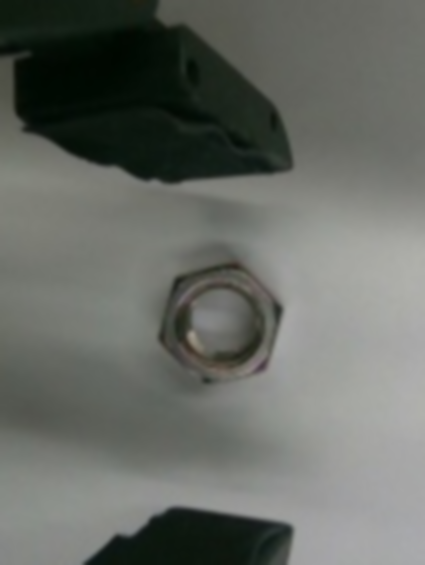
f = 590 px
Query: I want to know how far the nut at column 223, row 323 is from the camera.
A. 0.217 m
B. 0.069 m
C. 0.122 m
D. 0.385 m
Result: C. 0.122 m
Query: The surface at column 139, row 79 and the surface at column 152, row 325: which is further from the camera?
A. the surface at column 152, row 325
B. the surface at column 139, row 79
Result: A. the surface at column 152, row 325
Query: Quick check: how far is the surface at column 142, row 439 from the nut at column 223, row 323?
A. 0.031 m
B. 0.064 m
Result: A. 0.031 m
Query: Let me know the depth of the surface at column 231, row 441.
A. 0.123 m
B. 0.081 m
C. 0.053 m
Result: A. 0.123 m
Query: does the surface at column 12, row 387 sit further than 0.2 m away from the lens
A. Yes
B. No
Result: B. No
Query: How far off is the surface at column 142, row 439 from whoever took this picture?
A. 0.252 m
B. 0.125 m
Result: B. 0.125 m
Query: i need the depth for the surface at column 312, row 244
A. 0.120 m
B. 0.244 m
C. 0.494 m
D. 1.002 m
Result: A. 0.120 m
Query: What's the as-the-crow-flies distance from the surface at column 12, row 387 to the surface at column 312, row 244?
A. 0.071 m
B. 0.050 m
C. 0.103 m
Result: A. 0.071 m
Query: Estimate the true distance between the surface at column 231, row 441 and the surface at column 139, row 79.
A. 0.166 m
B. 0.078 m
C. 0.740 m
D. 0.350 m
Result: B. 0.078 m
